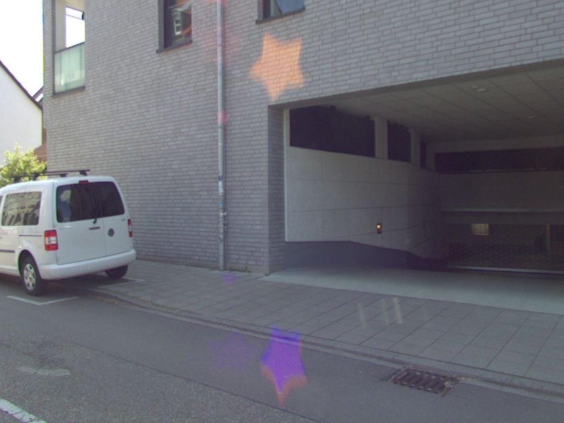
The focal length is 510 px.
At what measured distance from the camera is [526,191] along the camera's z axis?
824 inches

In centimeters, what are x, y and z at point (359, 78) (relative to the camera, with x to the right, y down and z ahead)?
(120, -204, 823)

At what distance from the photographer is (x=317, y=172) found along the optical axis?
10561 mm

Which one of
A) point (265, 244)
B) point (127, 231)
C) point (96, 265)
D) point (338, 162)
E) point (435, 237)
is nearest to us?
point (96, 265)

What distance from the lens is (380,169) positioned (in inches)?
520

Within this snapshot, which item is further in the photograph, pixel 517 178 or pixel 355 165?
pixel 517 178

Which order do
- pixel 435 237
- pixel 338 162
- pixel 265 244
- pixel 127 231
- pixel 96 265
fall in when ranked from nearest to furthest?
pixel 96 265 → pixel 127 231 → pixel 265 244 → pixel 338 162 → pixel 435 237

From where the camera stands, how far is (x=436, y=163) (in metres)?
20.5

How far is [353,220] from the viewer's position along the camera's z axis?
11.9 m

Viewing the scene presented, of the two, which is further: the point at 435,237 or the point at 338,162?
the point at 435,237

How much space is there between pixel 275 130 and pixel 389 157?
5.16m

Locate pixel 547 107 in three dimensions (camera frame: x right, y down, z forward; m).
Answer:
(6.20, -2.41, 12.87)

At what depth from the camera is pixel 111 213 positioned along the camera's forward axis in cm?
823

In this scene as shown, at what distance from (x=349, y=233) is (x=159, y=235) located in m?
4.22

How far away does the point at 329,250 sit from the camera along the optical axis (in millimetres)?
11103

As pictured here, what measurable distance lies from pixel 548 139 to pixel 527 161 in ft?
8.60

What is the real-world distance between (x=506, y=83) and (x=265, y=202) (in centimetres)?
502

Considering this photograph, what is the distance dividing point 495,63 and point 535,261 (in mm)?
23167

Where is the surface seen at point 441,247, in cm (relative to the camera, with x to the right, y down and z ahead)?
(629, 141, 2150)

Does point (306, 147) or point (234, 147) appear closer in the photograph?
point (234, 147)

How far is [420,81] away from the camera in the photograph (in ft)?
25.9

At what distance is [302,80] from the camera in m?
8.77

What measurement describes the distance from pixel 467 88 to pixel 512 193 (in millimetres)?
12079
